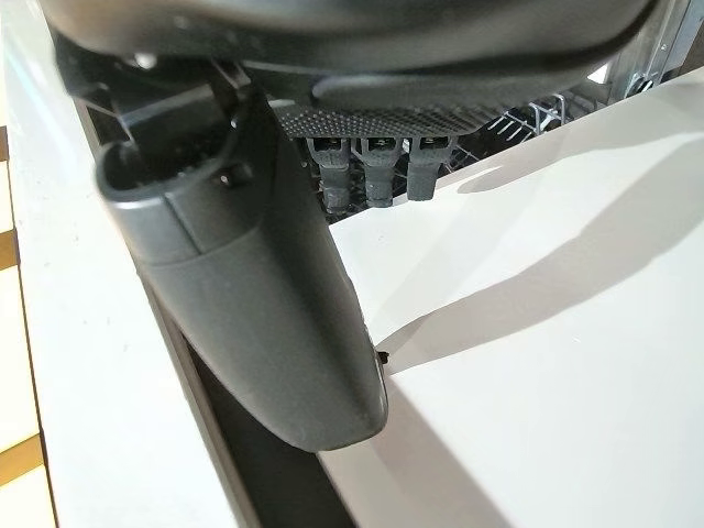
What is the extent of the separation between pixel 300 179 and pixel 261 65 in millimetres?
21

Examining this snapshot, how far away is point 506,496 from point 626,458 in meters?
0.051

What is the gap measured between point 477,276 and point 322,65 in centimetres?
14.9

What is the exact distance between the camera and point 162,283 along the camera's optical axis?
64 mm

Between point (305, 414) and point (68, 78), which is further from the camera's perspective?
point (305, 414)

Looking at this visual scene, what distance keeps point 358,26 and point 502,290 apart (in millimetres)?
155

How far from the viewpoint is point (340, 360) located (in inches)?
3.26

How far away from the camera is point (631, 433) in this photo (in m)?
0.129

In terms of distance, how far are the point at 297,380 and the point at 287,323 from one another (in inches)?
0.67

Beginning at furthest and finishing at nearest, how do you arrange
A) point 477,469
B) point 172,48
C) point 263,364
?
1. point 477,469
2. point 263,364
3. point 172,48

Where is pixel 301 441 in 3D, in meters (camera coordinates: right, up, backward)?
(-0.014, -0.047, -0.094)

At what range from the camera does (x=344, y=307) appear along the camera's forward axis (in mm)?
82

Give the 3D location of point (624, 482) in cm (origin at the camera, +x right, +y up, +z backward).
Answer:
(9.5, -7.2, -11.5)

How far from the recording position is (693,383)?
0.149m

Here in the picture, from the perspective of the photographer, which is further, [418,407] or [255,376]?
[418,407]

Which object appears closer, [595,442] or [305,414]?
[305,414]

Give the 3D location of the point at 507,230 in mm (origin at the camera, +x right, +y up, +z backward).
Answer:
(94, 27, -201)

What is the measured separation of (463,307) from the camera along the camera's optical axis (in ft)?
0.542

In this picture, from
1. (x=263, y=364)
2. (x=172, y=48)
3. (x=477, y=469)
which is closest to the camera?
(x=172, y=48)

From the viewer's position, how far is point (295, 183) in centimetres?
6.6

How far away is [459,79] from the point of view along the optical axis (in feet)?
0.191

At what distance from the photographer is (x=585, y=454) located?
12.1cm

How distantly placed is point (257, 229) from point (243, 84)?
0.080 ft
